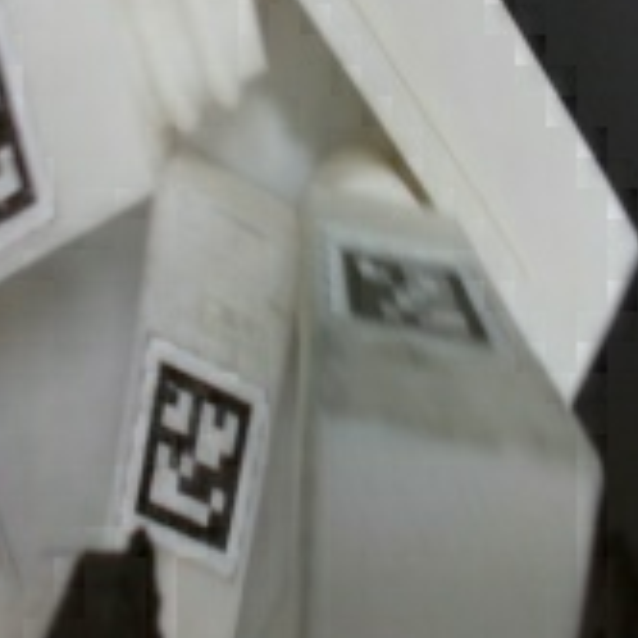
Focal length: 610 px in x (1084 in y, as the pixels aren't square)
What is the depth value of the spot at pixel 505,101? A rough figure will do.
5 inches
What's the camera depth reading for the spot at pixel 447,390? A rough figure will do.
3 inches
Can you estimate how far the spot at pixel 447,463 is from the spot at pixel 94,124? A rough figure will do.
3 inches
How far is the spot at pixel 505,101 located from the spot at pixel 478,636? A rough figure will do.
3 inches
